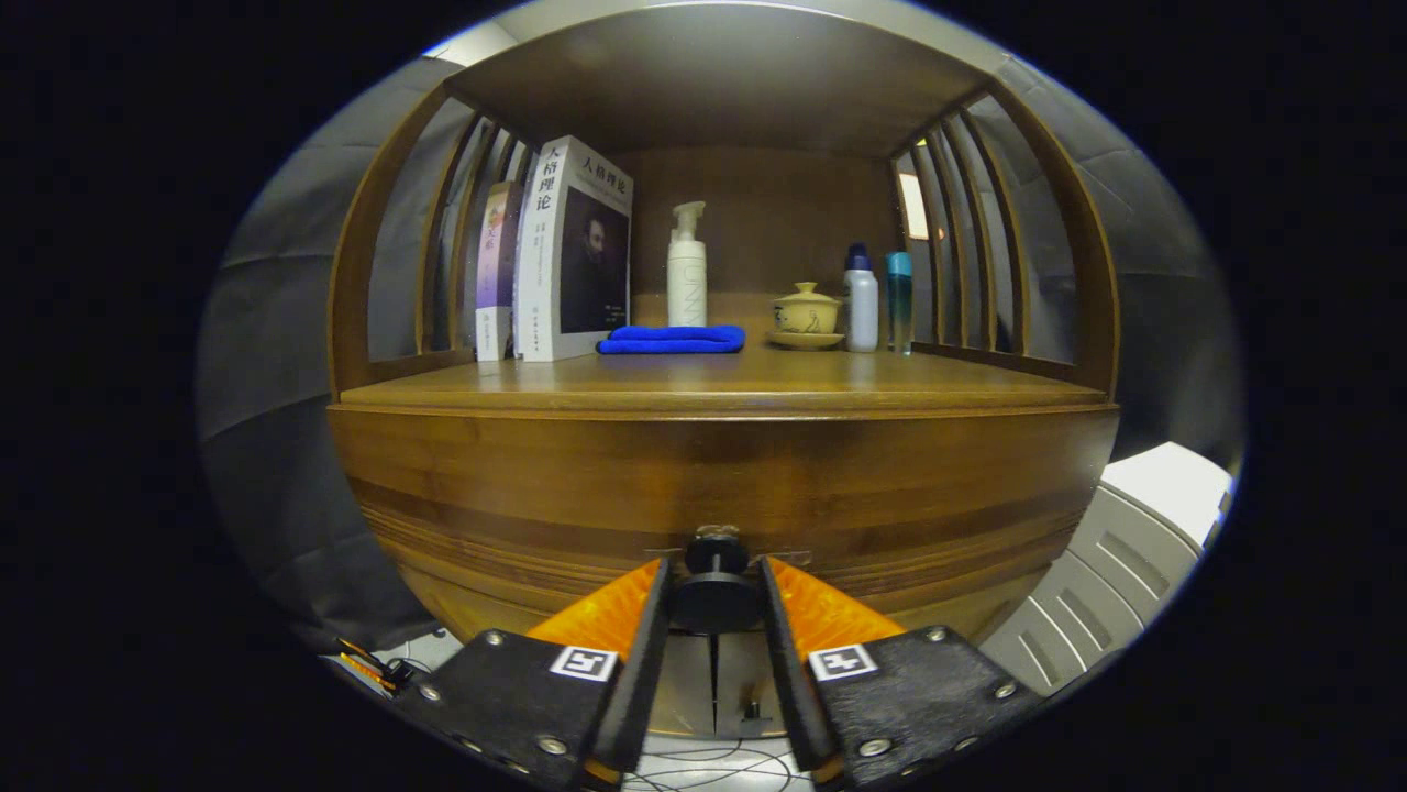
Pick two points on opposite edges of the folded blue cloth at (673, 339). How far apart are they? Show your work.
Actual span ≈ 14.1 cm
Opposite edges: (600, 341), (744, 339)
Apparent span = √((744 − 600)² + (341 − 339)²) = 144 px
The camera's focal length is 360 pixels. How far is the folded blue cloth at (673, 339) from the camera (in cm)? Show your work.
Depth = focal length × actual span / apparent span = 360 × 14.1 / 144 = 35.2 cm
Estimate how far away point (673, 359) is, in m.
0.28
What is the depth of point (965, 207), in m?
0.25
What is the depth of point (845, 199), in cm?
41.9
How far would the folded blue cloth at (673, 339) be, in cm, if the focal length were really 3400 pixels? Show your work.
Depth = focal length × actual span / apparent span = 3400 × 14.1 / 144 = 332.9 cm
